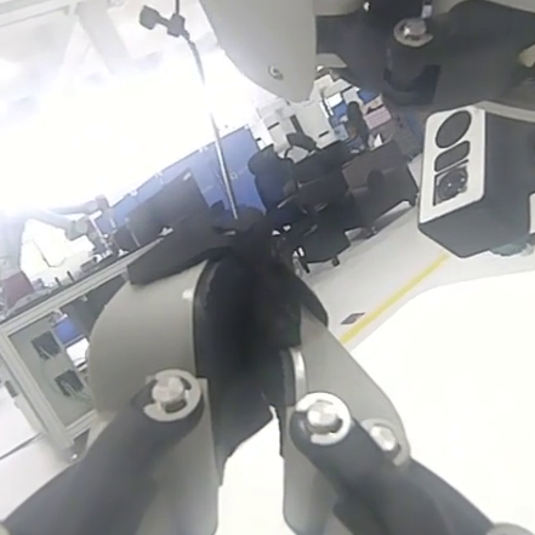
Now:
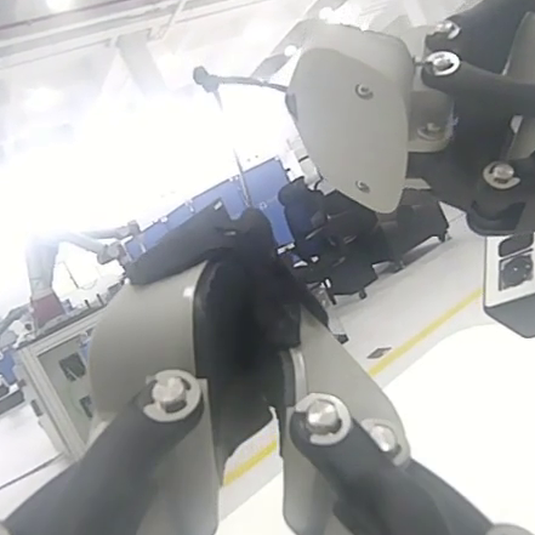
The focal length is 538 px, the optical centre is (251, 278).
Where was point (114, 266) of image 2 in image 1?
[83, 242]
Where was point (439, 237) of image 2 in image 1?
[410, 202]
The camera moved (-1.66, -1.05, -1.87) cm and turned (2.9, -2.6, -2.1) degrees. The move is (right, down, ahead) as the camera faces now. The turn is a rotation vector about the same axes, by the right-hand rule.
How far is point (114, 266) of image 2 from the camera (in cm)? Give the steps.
Match in image 1: (83, 242)
Lens distortion: small
Without the rotation = (83, 242) rotated by (-2.9, 2.6, 2.1) degrees = (111, 264)
Disparity in x = 111 - 114 = -3 px, too small to triangulate
Depth ~ 417.3 cm
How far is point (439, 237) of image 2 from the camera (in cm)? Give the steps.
Match in image 1: (410, 202)
Lens distortion: small
Without the rotation = (410, 202) rotated by (-2.9, 2.6, 2.1) degrees = (438, 235)
Disparity in y = 235 - 237 = -2 px, too small to triangulate
Depth ~ 478.3 cm
